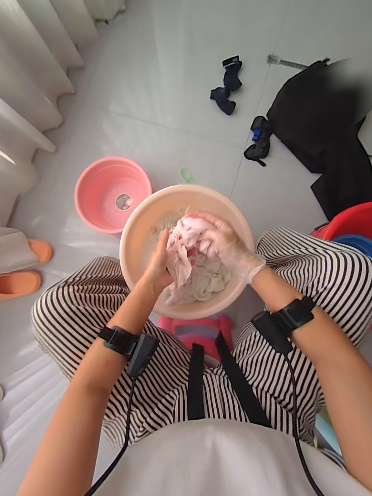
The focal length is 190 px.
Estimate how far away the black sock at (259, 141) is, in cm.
81.5
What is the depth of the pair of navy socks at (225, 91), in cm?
85.9
